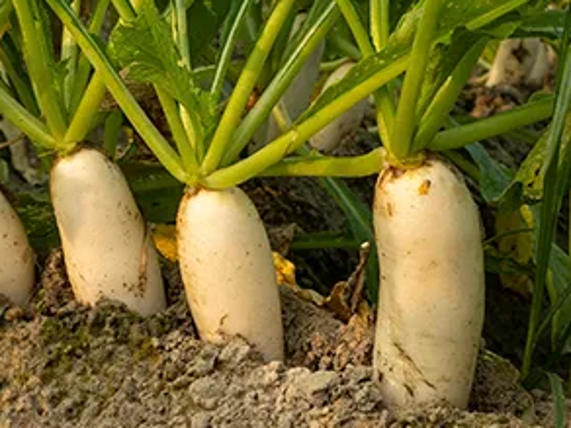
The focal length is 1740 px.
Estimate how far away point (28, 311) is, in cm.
111.3
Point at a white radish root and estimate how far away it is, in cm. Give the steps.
Location: (427, 286)
Endpoints: (427, 159), (427, 405)
Apparent size = 405 - 159 = 246 px
Actual size ≈ 14.0 cm
Depth = focal length * actual size / apparent size = 1740 * 14.0 / 246 = 99.0 cm
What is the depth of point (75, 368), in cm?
105.1
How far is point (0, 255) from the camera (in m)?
1.11
